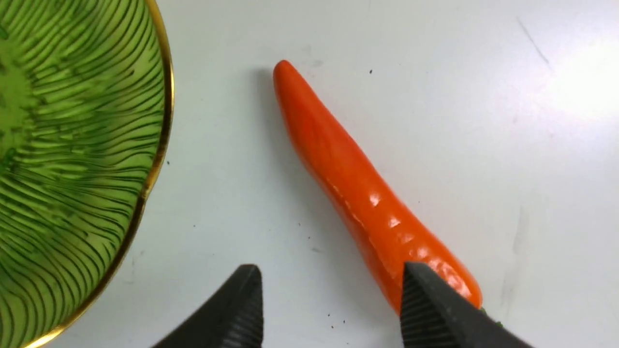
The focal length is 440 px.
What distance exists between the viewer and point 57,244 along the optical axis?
0.198 meters

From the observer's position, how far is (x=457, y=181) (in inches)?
9.00

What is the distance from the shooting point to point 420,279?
103 millimetres

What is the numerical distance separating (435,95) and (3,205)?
0.213 m

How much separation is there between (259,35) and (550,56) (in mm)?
150

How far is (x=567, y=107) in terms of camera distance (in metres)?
0.232

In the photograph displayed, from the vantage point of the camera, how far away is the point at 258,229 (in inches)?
8.63

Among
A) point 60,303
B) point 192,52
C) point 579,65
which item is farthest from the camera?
point 579,65

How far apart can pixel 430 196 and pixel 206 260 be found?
0.118 meters

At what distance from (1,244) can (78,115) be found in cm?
6.8

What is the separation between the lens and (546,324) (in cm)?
24.1

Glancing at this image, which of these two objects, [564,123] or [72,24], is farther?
[564,123]

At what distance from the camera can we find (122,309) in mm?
215

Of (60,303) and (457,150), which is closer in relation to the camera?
(60,303)

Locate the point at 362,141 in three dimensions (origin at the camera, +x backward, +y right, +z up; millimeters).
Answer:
(-222, 22, 20)

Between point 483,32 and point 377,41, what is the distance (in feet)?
0.181

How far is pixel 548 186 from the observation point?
0.769ft

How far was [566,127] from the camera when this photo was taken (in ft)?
0.764

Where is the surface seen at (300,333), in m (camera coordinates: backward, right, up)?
(-0.226, -0.009, -0.078)

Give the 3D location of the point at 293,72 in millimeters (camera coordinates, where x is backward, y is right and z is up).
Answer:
(-200, -12, 50)

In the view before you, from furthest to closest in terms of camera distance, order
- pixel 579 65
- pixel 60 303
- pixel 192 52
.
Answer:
pixel 579 65
pixel 192 52
pixel 60 303

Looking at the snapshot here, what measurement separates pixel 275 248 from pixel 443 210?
0.089m

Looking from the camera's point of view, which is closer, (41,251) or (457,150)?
(41,251)
